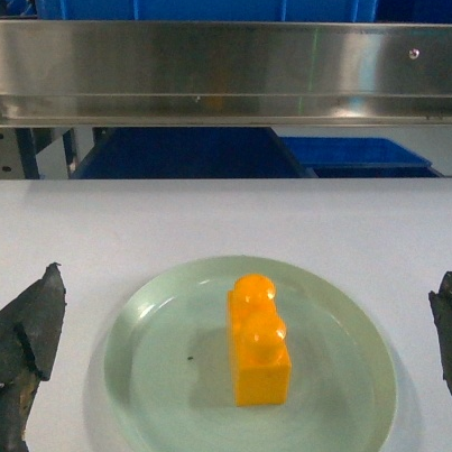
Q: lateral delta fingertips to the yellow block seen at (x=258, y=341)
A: right: 23 millimetres
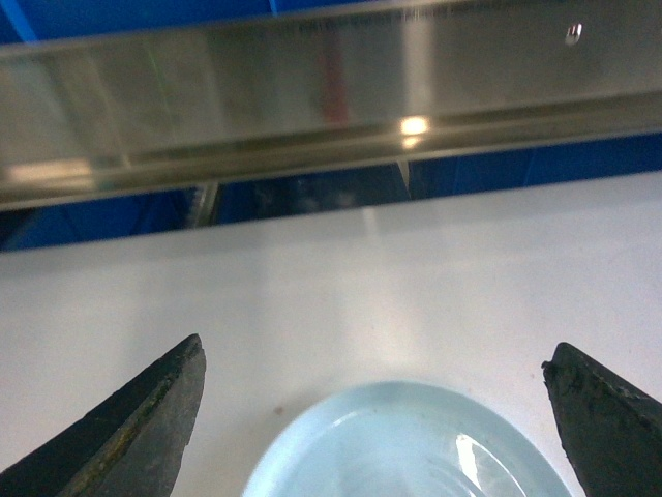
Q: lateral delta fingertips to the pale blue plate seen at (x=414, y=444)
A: right: 36 millimetres
